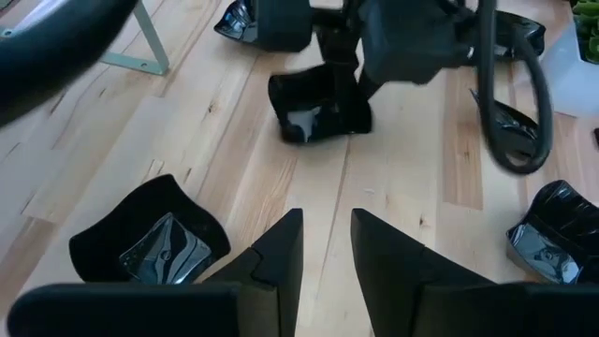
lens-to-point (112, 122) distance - 30.0 cm
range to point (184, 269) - 23.8 cm
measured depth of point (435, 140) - 30.8 cm
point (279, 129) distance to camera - 30.5 cm
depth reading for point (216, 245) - 22.5 cm
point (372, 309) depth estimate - 8.5 cm
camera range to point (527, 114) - 33.0 cm
